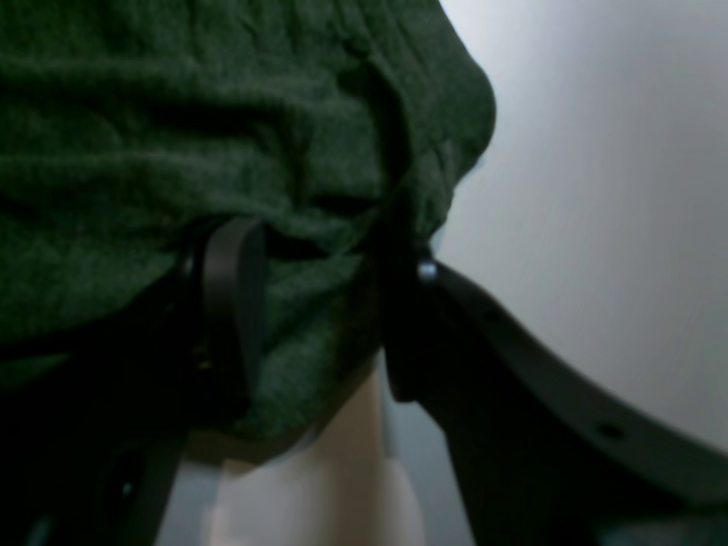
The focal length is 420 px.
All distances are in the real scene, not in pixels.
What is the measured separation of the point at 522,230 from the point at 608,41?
0.075 meters

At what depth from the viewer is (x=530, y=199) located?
0.144 m

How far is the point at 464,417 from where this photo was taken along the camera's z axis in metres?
0.079

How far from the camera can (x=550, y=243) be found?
14.5 cm

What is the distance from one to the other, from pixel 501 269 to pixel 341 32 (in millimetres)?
87

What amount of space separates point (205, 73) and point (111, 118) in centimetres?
2.7

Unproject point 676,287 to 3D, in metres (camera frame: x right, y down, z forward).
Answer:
(0.107, 0.005, 0.156)

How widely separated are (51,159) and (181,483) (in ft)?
0.311

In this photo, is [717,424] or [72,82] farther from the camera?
[717,424]

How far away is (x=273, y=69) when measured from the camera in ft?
0.366

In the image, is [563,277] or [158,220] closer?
[158,220]

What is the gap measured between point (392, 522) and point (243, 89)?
0.435 feet

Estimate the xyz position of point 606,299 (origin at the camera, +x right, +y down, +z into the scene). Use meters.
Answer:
(0.081, 0.009, 0.149)

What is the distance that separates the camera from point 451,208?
13.8cm

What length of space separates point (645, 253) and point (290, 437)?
0.439 feet

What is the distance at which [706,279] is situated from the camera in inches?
6.24

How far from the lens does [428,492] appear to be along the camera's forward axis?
13.2cm

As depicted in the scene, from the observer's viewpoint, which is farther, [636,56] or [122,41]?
[636,56]

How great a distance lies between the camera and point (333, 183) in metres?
0.111

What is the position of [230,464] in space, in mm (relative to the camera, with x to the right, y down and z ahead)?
(-39, 56, 118)

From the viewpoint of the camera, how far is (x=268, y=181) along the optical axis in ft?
0.366
